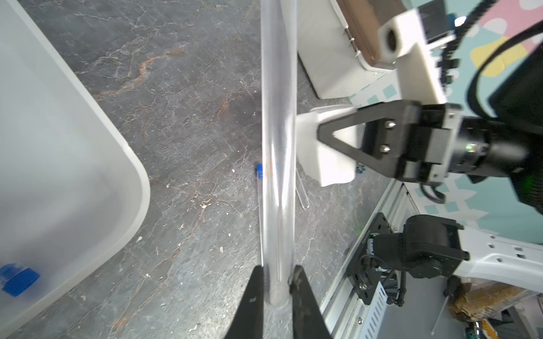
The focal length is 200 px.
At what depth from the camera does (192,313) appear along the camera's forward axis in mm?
213

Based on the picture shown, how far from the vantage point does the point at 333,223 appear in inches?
14.96

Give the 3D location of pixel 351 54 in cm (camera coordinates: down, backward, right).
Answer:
(-21.5, -38.8, 16.0)

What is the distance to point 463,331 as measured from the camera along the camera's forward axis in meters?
0.536

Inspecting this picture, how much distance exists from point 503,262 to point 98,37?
61.7 cm

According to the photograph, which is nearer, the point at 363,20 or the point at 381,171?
the point at 381,171

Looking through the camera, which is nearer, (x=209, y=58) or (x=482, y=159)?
(x=482, y=159)

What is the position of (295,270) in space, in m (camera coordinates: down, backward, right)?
(0.042, -0.088, 0.011)

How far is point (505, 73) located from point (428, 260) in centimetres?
41.6

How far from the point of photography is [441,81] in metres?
0.177

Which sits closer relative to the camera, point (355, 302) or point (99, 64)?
point (99, 64)

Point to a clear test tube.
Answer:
[278, 146]

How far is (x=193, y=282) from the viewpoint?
0.222m

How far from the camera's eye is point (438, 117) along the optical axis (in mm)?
160

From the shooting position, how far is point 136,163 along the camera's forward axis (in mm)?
166

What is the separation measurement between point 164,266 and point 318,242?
0.767ft

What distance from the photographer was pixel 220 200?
0.267 m

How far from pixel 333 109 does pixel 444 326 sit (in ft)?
2.066
